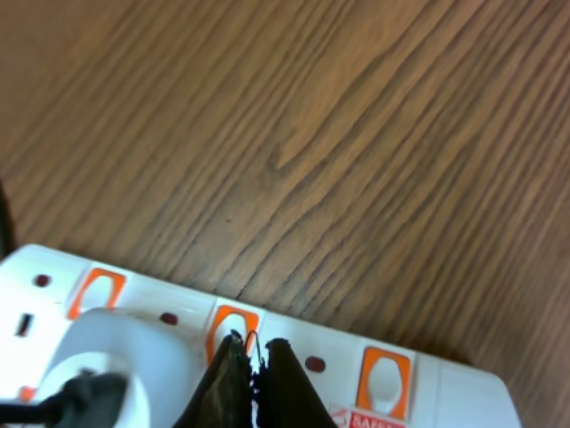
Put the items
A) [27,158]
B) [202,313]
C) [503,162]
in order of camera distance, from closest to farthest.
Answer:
[202,313] → [503,162] → [27,158]

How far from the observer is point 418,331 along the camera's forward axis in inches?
6.49

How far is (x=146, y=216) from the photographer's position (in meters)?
0.187

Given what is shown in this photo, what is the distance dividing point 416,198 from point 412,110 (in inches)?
1.59

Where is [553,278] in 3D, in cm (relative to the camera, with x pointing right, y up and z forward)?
(10.3, -2.5, 16.5)

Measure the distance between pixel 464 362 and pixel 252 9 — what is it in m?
0.185

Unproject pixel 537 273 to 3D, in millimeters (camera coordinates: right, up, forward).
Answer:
(97, -23, 166)

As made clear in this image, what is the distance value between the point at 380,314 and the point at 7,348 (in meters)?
0.144

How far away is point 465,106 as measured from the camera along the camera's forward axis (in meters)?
0.184

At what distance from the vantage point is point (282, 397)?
0.065 meters

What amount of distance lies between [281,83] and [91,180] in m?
0.101

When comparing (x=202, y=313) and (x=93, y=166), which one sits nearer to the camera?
(x=202, y=313)

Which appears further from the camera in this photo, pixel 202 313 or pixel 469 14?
pixel 469 14

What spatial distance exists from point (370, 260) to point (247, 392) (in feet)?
0.372

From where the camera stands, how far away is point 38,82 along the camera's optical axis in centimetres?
21.1

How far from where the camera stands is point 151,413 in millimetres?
111

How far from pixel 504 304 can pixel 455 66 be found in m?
0.104

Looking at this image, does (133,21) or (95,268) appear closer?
(95,268)

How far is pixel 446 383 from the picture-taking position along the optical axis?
5.46 inches

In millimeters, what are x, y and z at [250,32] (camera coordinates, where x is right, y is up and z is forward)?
(-17, 90, 205)

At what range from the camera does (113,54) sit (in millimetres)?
210

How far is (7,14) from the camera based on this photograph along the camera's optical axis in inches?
8.81

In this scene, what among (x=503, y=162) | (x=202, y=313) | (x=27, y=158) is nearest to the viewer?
(x=202, y=313)
